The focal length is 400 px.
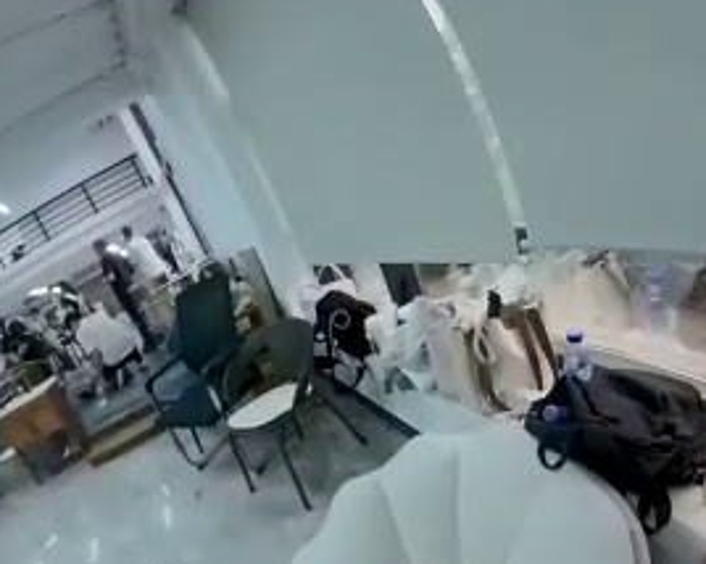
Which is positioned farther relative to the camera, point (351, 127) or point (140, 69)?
point (140, 69)

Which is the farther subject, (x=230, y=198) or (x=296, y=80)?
(x=230, y=198)

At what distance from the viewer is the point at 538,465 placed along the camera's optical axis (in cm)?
66.6

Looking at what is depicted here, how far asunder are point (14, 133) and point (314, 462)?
11.612ft

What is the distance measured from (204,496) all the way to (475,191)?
182.0 cm

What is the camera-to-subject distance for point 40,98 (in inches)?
102.62

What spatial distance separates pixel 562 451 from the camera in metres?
0.636

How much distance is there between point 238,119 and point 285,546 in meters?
2.447

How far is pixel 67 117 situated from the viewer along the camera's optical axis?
285.4cm

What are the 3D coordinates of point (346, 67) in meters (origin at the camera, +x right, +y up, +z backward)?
(0.005, 0.733, -1.384)

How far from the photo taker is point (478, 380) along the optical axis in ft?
3.609

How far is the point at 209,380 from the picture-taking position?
1.733m

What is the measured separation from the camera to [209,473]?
195.3cm

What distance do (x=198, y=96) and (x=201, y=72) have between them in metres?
0.168

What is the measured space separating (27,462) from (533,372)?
370.0 centimetres

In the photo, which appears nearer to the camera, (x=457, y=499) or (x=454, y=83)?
(x=457, y=499)

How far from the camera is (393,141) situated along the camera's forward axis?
136.6cm

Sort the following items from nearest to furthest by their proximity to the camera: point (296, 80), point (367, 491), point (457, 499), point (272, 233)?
point (457, 499), point (367, 491), point (296, 80), point (272, 233)

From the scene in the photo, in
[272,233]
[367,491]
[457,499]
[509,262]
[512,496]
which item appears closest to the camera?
[512,496]

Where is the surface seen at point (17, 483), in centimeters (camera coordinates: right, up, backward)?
(-307.9, -175.3, -249.2)

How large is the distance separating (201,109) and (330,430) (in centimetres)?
215.3

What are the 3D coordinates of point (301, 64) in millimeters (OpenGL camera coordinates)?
(-166, 881, -1606)

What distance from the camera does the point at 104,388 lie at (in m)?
3.472
